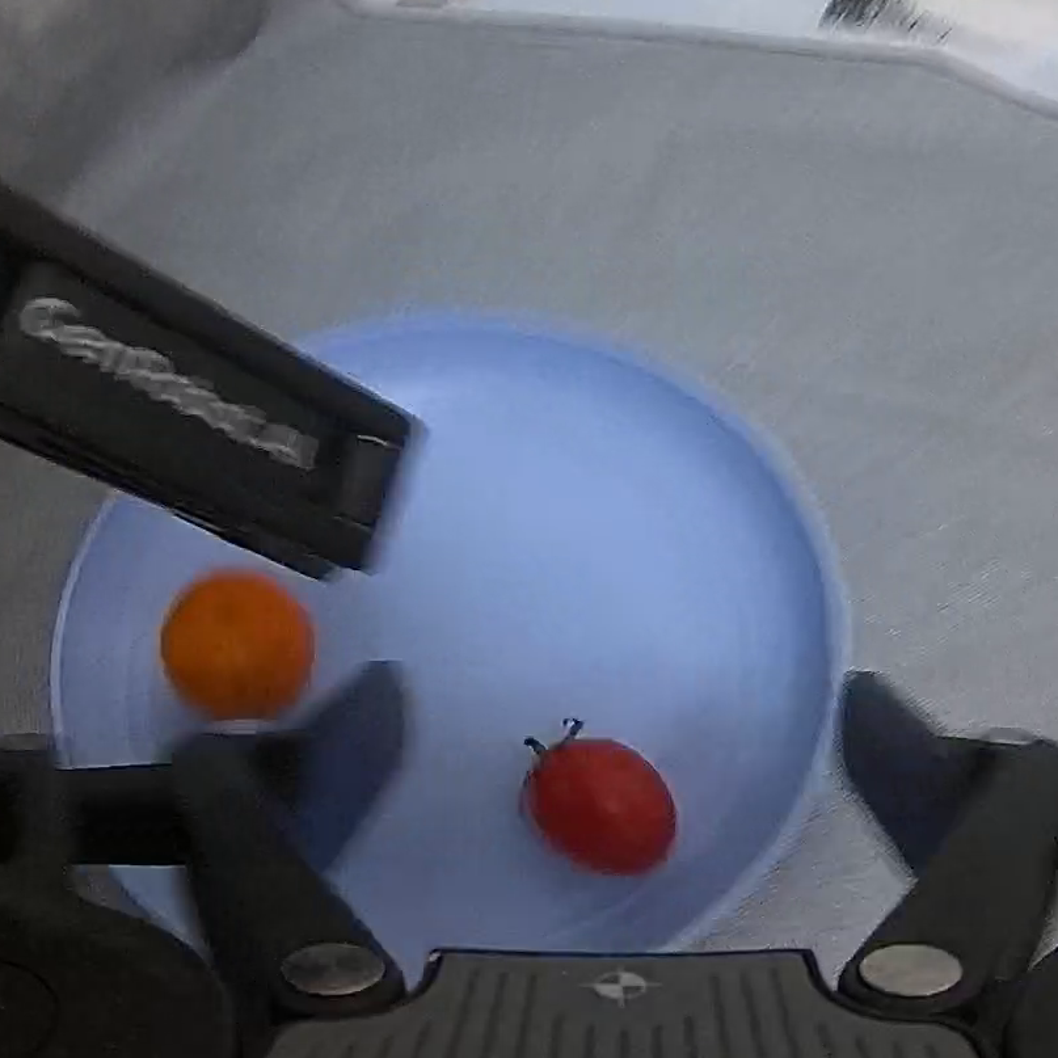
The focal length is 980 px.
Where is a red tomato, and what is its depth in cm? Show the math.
Position in the image: (601, 805)
Opposite edges: (528, 770), (675, 842)
Size in pixels = sqrt((675 - 528)^2 + (842 - 770)^2) = 164 px
Physical size: about 3.5 cm
Depth = focal length * physical size / size in pixels = 980 * 3.5 / 164 = 20.9 cm
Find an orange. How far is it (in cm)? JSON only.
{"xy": [235, 641], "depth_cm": 21.2}
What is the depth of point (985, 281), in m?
0.34
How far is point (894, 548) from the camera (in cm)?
26.8
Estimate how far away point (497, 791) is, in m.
0.22
